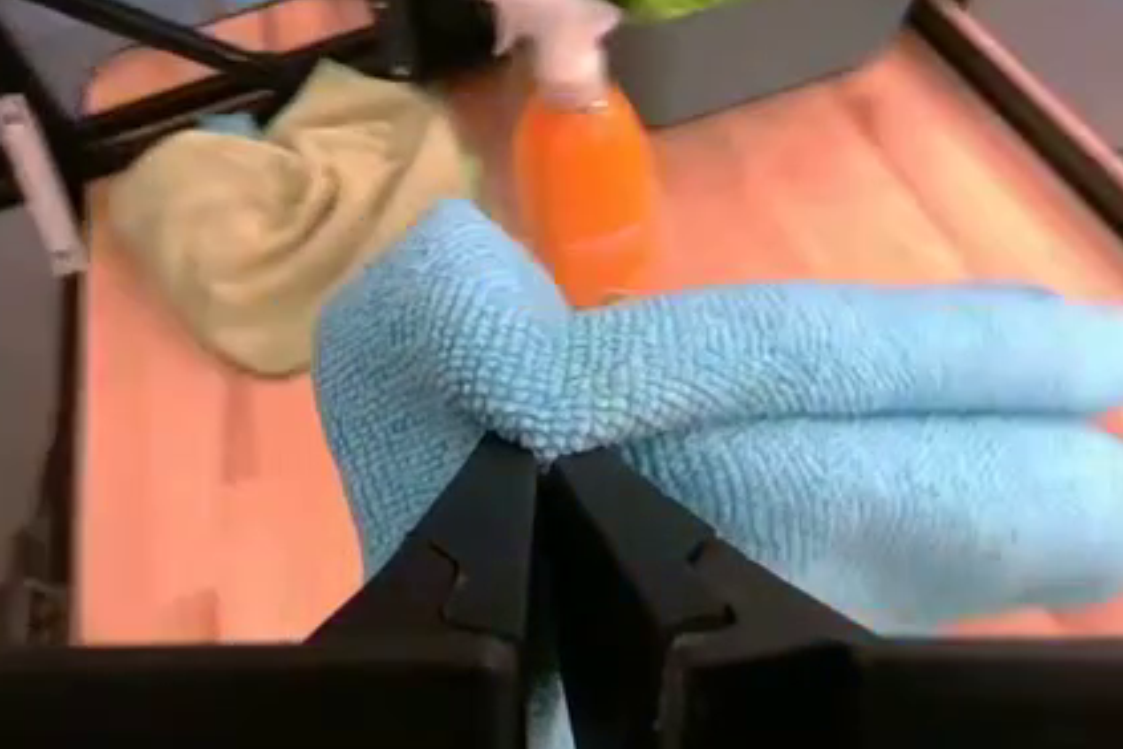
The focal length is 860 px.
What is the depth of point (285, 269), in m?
0.633
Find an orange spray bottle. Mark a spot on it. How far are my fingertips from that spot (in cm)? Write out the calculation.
Where the fingertips would meet: pixel (548, 463), depth: about 10.9 cm
Orange spray bottle: pixel (582, 144), depth: about 46.1 cm
Ahead = object depth - fingertip depth = 46.1 - 10.9 = 35.2 cm
Right of the fingertips: about 5.3 cm
Down from the fingertips: about -11.1 cm
Straight-line distance = sqrt(ahead^2 + right^2 + down^2) = sqrt(35.2^2 + 5.3^2 + (-11.1)^2) = 37.3 cm
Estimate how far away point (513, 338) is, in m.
0.110
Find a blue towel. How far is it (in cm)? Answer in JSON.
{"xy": [858, 418], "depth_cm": 12.6}
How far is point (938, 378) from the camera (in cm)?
12.7
